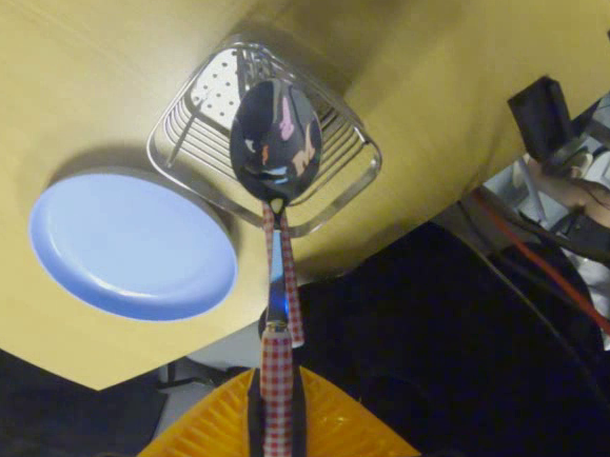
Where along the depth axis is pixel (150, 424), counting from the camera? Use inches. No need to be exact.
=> 28 inches
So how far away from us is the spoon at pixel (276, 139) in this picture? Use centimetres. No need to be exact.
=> 12 centimetres
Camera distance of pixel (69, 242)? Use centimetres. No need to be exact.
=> 28 centimetres
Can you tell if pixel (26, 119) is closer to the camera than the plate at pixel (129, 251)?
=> yes
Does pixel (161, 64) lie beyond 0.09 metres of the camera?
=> yes
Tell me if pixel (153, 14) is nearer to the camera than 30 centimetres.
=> yes
